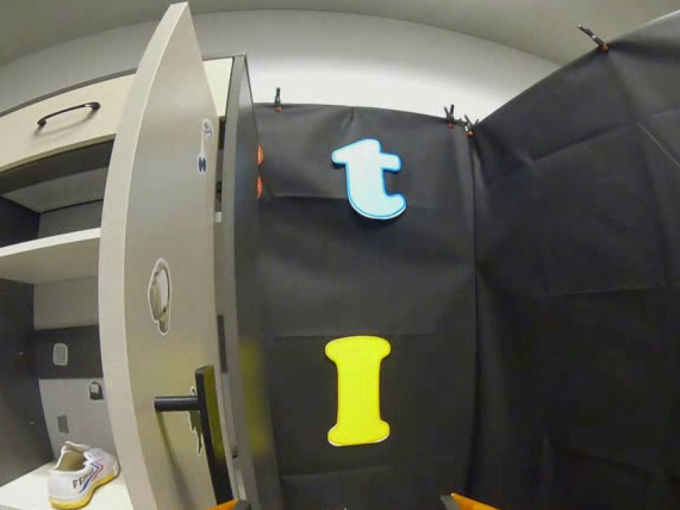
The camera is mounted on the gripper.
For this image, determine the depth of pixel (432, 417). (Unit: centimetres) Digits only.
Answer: 92.0
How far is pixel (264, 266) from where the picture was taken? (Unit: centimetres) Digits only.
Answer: 95.2
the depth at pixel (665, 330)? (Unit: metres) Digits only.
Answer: 0.460
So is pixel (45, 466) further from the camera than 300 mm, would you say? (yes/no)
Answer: Yes.
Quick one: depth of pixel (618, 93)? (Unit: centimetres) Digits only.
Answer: 56.9
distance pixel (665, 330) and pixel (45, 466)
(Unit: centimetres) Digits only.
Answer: 122.1
